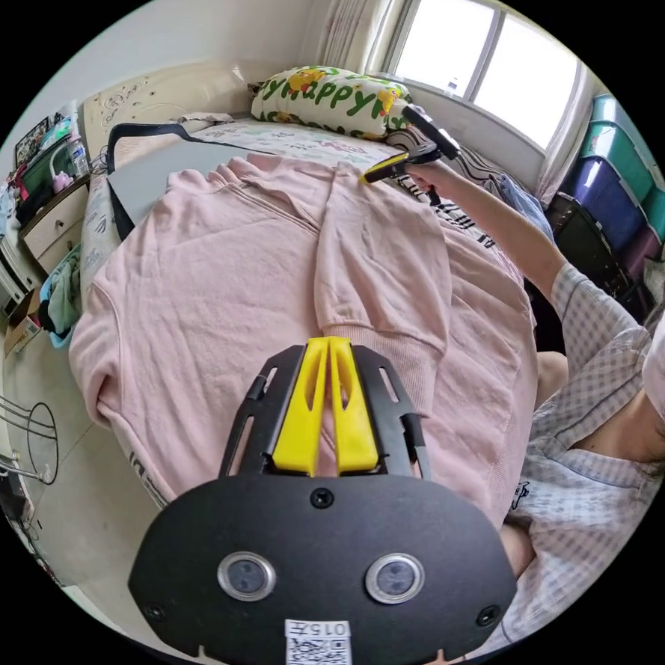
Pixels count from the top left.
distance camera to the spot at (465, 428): 20.1 cm
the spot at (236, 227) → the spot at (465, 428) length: 42.6 cm
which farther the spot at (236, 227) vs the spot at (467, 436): The spot at (236, 227)
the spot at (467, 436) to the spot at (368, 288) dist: 22.0 cm
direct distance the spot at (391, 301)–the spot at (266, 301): 15.5 cm
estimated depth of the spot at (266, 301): 24.1 cm
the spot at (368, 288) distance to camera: 26.7 cm
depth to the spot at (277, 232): 29.9 cm
